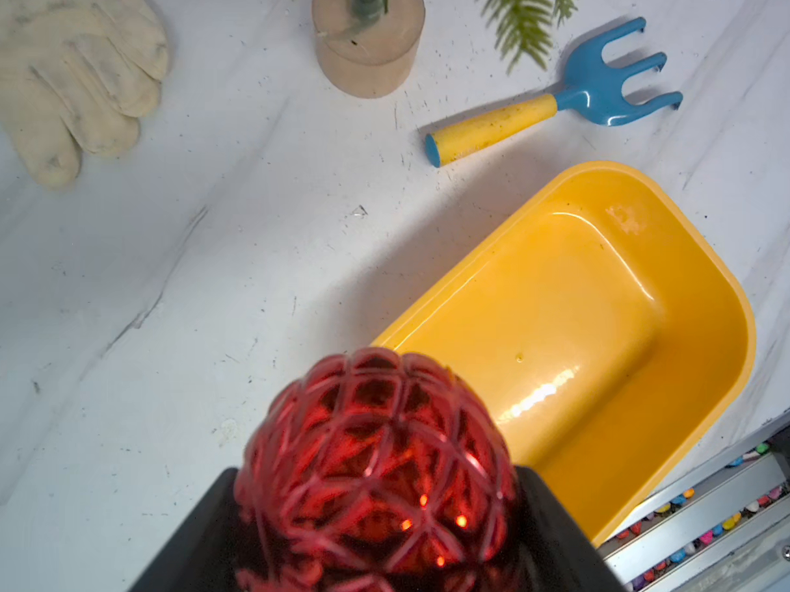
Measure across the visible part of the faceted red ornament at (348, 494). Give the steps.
Actual size ≈ 5.2 cm
Endpoints: (235, 494), (517, 494)
Size in pixels = 517 − 235 = 282 px
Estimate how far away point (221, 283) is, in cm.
31.9
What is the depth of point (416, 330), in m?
0.32
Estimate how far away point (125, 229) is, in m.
0.32
